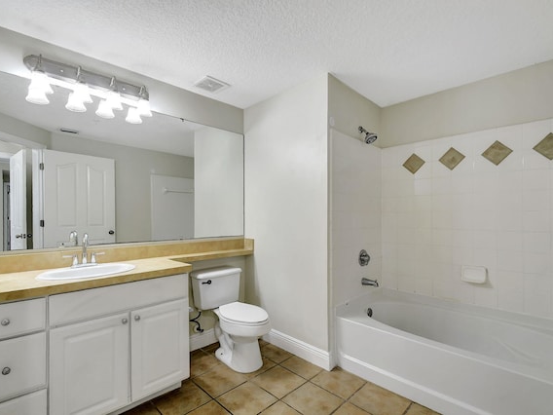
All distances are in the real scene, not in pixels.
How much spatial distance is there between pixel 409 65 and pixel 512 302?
6.21 feet

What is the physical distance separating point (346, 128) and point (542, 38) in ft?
4.11

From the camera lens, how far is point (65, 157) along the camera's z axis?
1843 mm

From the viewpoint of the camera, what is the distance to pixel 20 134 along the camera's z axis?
167cm

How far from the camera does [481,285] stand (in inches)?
89.1

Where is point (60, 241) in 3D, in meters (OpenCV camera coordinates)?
(-1.44, 0.22, 1.79)

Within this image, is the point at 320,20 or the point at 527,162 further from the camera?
the point at 527,162

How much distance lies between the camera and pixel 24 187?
166 cm

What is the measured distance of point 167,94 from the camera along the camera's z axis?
226 cm

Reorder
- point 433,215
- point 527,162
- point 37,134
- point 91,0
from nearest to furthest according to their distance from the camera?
point 91,0 → point 37,134 → point 527,162 → point 433,215

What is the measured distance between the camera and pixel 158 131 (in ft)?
7.49

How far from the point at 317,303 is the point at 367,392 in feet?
2.11

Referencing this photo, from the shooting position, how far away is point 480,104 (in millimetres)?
2282

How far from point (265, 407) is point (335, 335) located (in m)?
0.75

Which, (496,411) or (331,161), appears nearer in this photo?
(496,411)

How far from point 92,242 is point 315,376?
188 centimetres

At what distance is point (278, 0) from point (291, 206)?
1.43m

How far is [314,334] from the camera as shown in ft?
7.30

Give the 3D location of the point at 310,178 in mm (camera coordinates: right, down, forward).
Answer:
(267, -233, 2259)

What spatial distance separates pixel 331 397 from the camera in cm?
182

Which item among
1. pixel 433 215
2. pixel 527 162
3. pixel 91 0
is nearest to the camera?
pixel 91 0

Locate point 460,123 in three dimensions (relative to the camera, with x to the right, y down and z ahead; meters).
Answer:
(1.53, -0.70, 2.38)

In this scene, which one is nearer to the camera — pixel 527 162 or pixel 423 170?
pixel 527 162
